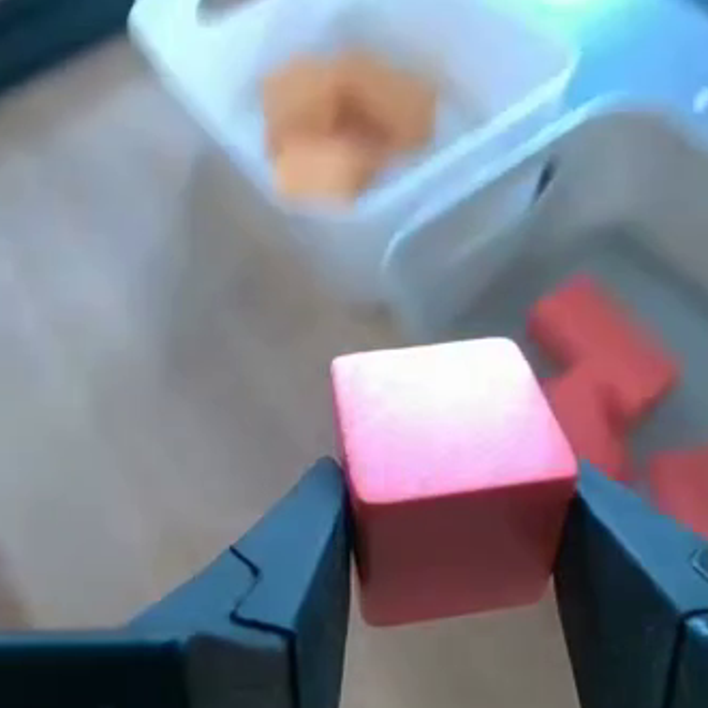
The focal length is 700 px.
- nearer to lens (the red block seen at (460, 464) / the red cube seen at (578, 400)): red block
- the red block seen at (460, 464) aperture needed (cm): 3.0
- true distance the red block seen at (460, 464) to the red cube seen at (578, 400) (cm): 19.4
